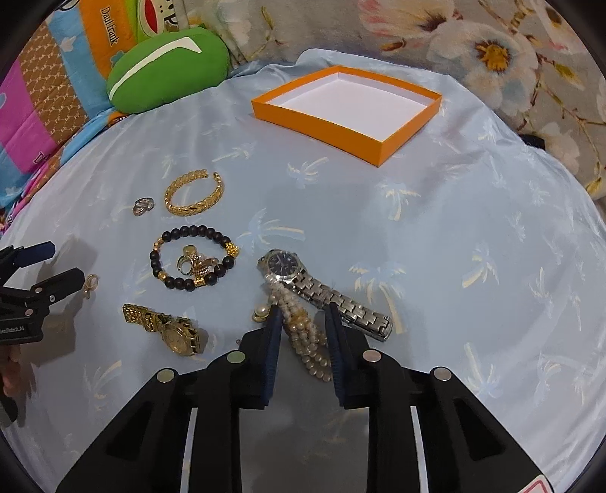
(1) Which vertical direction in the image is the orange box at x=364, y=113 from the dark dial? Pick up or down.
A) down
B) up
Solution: B)
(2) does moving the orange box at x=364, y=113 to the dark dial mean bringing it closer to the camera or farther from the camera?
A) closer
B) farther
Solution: A)
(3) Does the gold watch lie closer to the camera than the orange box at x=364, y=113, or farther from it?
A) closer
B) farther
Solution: A)
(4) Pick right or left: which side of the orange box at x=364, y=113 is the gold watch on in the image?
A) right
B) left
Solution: B)
